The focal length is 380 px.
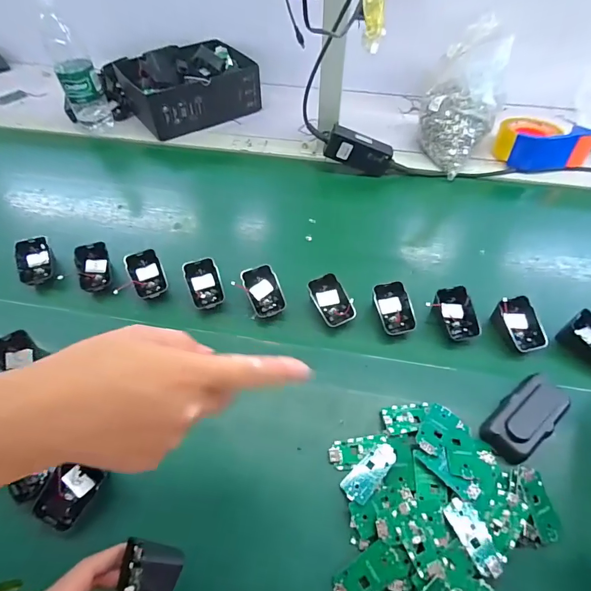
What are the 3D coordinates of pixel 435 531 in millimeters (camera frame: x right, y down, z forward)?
(131, 221, 358)

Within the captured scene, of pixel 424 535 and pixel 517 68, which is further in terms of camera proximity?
pixel 517 68

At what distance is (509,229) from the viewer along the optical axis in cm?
79.0

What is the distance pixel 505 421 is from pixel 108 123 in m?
0.87

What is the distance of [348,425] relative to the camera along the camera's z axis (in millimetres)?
426

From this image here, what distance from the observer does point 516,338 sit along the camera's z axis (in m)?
0.48

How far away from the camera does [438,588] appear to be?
1.098ft

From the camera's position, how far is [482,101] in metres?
0.60

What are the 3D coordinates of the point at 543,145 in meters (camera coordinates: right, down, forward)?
(0.438, -0.265, 0.674)

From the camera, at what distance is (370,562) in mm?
348

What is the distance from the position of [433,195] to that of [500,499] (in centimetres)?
61.5

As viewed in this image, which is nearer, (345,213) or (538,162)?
(538,162)

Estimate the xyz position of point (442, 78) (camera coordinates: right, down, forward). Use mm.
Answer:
(277, -407, 718)

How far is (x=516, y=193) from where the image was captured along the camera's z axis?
2.483ft

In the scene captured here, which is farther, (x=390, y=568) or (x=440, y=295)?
(x=440, y=295)

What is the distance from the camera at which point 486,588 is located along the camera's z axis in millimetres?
337

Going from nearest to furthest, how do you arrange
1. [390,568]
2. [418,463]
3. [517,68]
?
1. [390,568]
2. [418,463]
3. [517,68]

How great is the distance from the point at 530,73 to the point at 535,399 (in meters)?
0.80

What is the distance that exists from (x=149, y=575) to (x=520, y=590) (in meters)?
0.32

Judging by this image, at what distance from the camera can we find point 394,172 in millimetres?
692

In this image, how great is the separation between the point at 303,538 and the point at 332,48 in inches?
25.99

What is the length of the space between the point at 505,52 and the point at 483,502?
23.68 inches

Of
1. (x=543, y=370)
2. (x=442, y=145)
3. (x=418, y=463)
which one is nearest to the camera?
(x=418, y=463)
